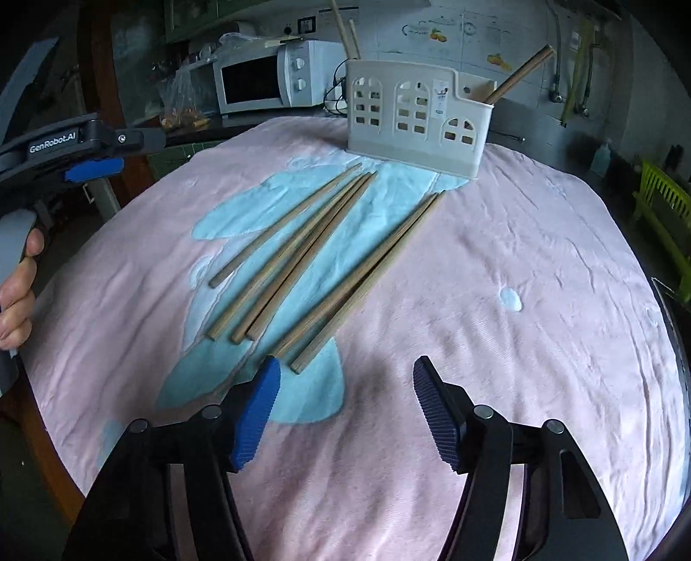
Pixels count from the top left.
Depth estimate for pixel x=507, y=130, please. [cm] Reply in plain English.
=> The camera is separated from pixel x=507, y=130 by 69.4 centimetres.
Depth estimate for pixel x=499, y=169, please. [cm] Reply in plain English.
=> The camera is separated from pixel x=499, y=169 by 33.6 centimetres.
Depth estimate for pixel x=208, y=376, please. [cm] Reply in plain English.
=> The camera is separated from pixel x=208, y=376 by 13.6 centimetres.
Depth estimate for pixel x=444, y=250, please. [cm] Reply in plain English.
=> The camera is separated from pixel x=444, y=250 by 20.2 centimetres.
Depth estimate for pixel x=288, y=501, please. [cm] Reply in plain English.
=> The camera is separated from pixel x=288, y=501 by 9.3 centimetres.
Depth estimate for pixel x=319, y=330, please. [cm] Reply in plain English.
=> The camera is separated from pixel x=319, y=330 by 15.7 centimetres.
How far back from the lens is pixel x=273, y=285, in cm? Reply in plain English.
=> In this image, the depth of pixel x=273, y=285 is roughly 17.8 centimetres.
